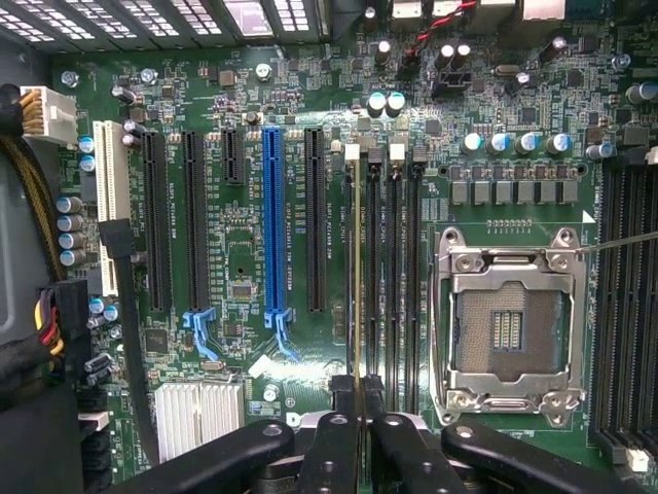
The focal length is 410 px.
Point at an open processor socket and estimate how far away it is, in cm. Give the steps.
Position in the image: (510, 328)
Opposite edges: (506, 412), (508, 248)
Size in the image = sqrt((508 - 506)**2 + (412 - 248)**2) = 164 px
True size ~ 8.3 cm
Depth = focal length * true size / size in the image = 410 * 8.3 / 164 = 20.8 cm
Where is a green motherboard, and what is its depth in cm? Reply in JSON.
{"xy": [247, 258], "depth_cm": 20.9}
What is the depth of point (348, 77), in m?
0.198
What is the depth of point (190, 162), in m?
0.200
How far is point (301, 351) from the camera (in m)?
0.211
